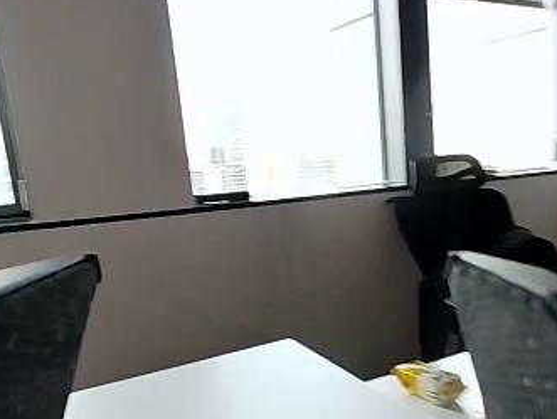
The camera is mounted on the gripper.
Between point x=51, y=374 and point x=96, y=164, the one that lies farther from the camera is point x=96, y=164.
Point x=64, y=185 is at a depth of 139cm.
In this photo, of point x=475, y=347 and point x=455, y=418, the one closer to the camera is point x=475, y=347.
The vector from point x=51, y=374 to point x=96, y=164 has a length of 142cm.
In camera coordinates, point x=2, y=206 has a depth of 142cm.
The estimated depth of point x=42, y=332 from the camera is 8cm.
